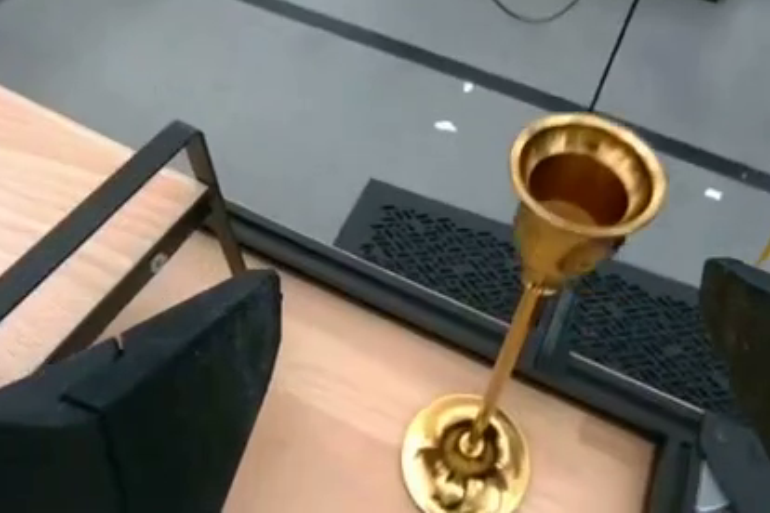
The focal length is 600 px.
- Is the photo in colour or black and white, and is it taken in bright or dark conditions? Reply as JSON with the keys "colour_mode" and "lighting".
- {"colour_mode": "colour", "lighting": "bright"}
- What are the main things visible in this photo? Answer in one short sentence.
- A gold-coloured stemmed cup, a light wooden surface with a dark edge, a black metal frame, two dark gripper jaws and a grey floor are in view.
- In which lateral direction, left or right, does the brass cup at (583, 186) sit relative to the gripper?
- right
- how far till the fingertips are even with the brass cup at (583, 186)
I need it in inches.
- around 1.3 in
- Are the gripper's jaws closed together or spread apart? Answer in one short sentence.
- The gripper's jaws are spread apart.
